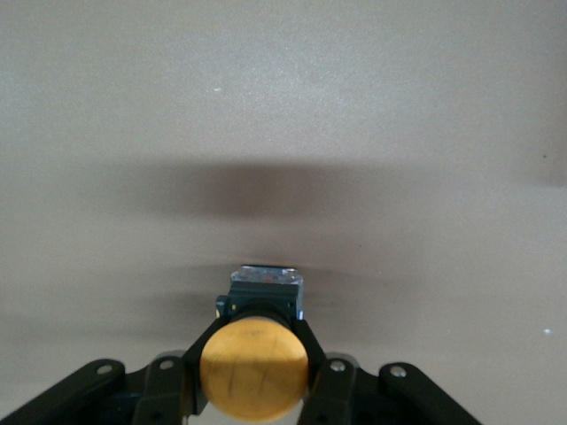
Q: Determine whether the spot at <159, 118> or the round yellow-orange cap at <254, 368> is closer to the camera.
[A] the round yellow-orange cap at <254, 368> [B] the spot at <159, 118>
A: [A]
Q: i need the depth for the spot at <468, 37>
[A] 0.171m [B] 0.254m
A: [A]
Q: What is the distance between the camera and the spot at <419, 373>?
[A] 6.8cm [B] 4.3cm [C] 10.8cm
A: [C]
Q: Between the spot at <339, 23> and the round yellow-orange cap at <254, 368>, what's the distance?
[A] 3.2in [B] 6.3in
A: [B]
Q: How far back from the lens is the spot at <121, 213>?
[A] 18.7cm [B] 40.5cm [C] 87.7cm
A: [A]
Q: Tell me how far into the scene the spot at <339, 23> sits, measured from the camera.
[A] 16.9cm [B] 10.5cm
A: [A]
